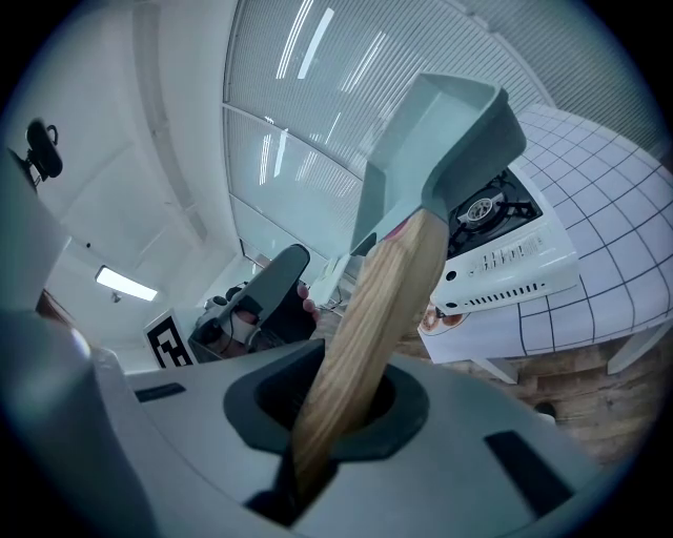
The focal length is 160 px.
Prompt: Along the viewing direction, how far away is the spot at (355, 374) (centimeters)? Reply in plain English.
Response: The spot at (355, 374) is at a depth of 5.6 centimeters.

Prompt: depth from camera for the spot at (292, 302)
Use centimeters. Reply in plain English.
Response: The depth of the spot at (292, 302) is 16.1 centimeters.

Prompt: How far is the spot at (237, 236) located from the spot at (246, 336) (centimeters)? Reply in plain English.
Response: Measured in 3D, the distance from the spot at (237, 236) to the spot at (246, 336) is 315.4 centimeters.

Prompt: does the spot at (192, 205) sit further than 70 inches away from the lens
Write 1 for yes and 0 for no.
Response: 1

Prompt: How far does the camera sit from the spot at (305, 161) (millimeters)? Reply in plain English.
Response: The spot at (305, 161) appears at a camera distance of 1011 millimeters.

